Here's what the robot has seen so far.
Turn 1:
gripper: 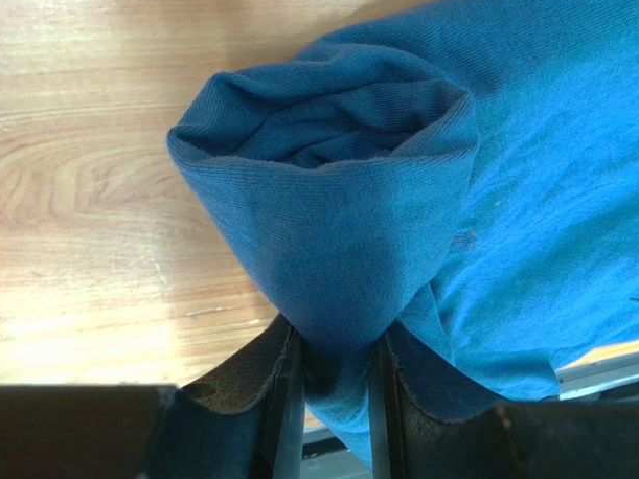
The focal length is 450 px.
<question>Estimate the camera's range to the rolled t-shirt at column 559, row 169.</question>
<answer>I'd say 149 mm.</answer>
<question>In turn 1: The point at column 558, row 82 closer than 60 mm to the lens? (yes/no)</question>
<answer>no</answer>
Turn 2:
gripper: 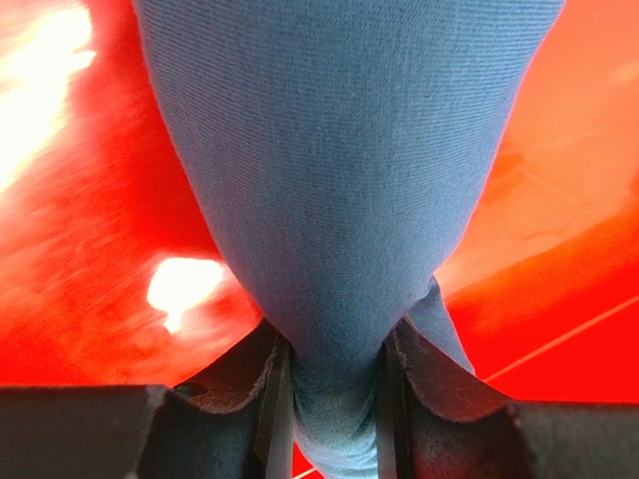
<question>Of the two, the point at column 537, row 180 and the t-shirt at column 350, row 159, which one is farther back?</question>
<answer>The point at column 537, row 180 is deeper.</answer>
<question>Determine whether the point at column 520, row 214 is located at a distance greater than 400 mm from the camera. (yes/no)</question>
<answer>no</answer>
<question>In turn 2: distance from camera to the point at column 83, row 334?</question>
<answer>Estimated at 152 mm.</answer>
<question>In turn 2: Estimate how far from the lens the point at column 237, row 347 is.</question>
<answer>About 96 mm.</answer>
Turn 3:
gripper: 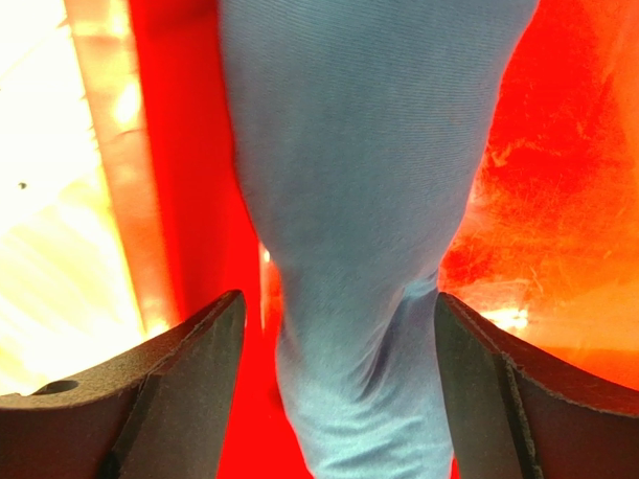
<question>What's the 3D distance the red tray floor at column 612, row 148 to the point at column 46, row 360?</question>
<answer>Roughly 290 mm.</answer>
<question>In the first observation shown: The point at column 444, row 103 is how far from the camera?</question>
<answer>The depth is 110 mm.</answer>
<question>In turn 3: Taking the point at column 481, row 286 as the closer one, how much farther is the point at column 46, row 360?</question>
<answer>Around 57 mm deeper.</answer>
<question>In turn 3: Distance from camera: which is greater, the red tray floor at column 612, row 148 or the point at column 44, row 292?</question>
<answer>Probably the point at column 44, row 292.</answer>
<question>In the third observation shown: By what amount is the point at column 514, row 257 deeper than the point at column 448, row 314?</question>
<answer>Just about 60 mm.</answer>
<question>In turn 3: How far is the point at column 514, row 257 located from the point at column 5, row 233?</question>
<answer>It's about 224 mm.</answer>
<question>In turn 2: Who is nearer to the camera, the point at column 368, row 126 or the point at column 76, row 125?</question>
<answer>The point at column 368, row 126, it seems.</answer>
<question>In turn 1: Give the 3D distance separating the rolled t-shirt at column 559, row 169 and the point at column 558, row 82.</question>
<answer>roughly 35 mm</answer>
